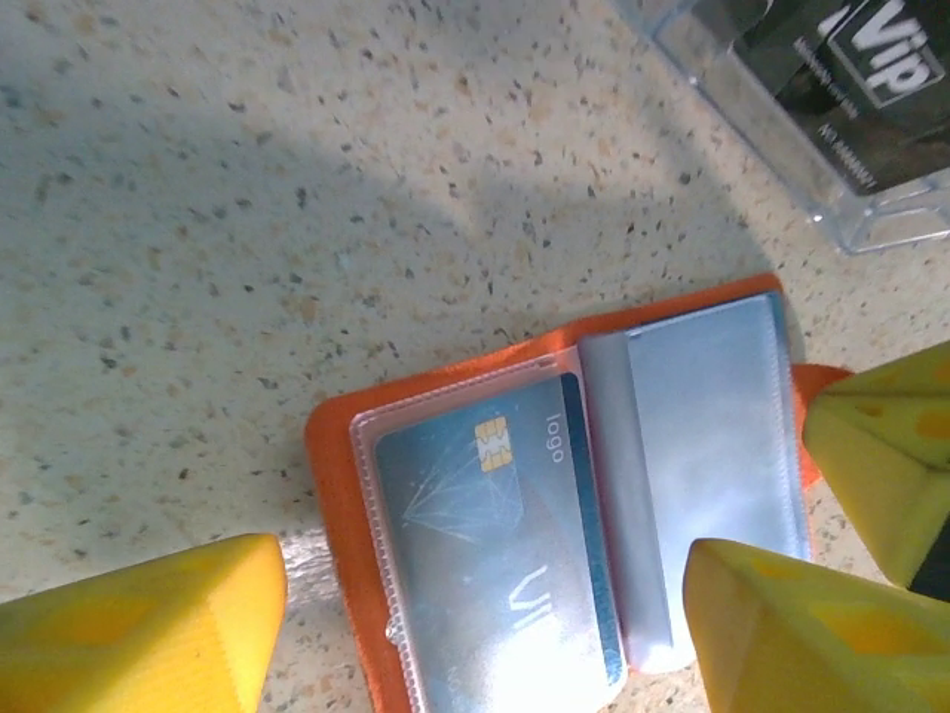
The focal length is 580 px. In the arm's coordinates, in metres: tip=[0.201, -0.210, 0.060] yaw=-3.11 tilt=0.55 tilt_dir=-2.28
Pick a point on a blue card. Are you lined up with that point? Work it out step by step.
Blue card: pixel (486, 483)
Where the gripper would land: (426, 508)
Offset right in the image ~ 0.014 m
Offset up in the image ~ 0.003 m
Image right, in the arm's axes = (cos(yaw), sin(yaw)) = (cos(-3.11), sin(-3.11)) = (-1.000, -0.032)
Image up, in the arm's axes = (-sin(yaw), cos(yaw)) = (0.032, -1.000)
Move = offset right * image right + offset up * image up = 0.014 * (-1.000, -0.032) + 0.003 * (0.032, -1.000) = (-0.014, -0.003) m
Goal = tip + move = (0.201, -0.210) + (-0.014, -0.003) = (0.187, -0.213) m
Length of the move = sqrt((-0.014)**2 + (-0.003)**2) = 0.014 m
Lined up (within 0.02 m)? 0.014 < 0.02, so yes
